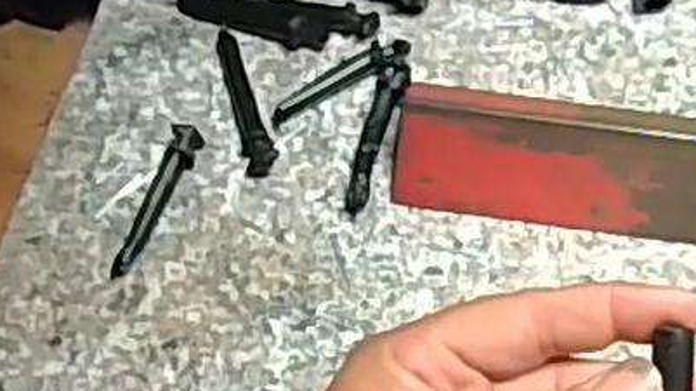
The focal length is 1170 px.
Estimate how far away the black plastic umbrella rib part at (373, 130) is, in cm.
40.6
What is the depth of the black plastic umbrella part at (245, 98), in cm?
41.2
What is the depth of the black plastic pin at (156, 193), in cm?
39.6
